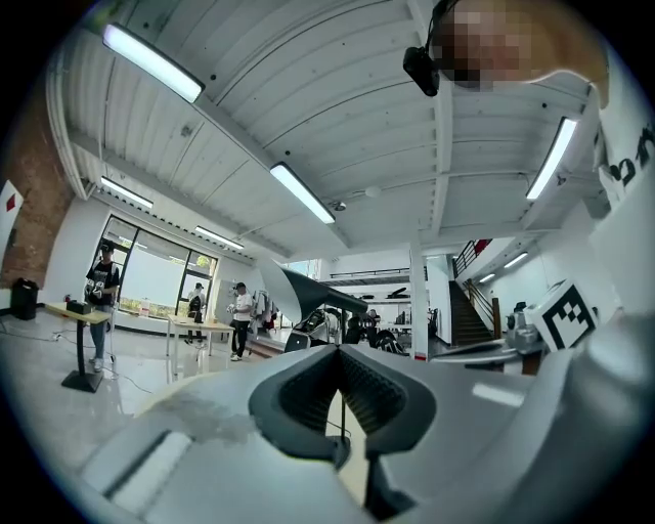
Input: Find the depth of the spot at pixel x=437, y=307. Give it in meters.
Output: approx. 3.97 metres
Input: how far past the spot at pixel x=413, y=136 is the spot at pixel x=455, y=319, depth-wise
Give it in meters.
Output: approx. 2.49 metres
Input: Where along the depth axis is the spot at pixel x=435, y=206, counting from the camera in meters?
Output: approx. 1.76 metres
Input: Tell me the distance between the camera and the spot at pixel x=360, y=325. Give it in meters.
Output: approx. 1.81 metres
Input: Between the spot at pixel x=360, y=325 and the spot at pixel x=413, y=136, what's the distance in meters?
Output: approx. 2.09 metres
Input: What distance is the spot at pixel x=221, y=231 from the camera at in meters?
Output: approx. 2.77 metres
